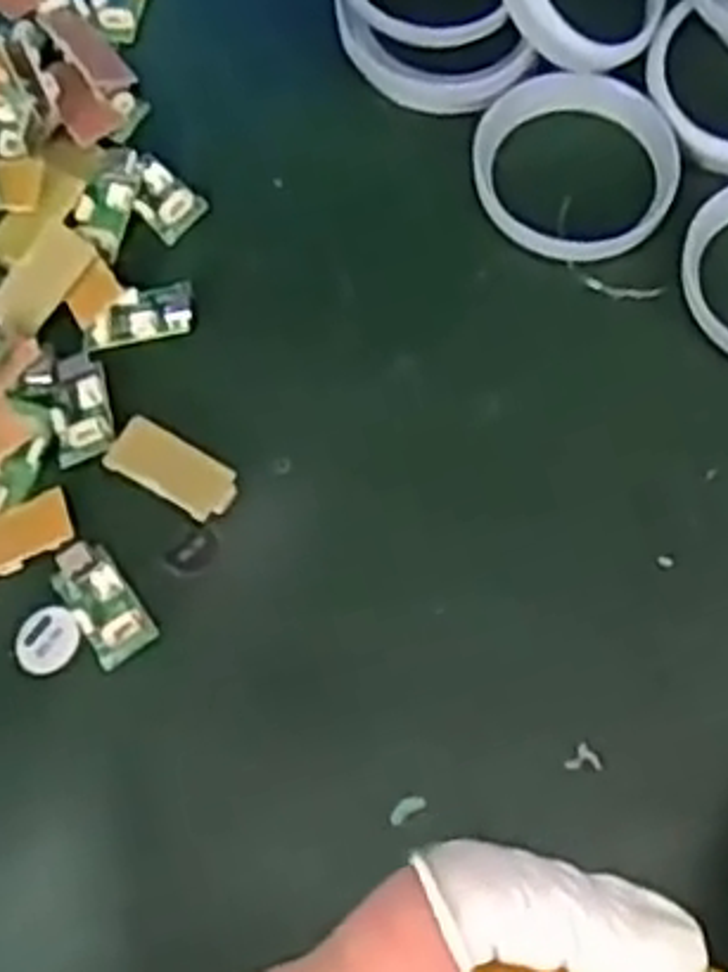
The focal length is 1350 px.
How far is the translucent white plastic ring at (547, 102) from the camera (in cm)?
39.0
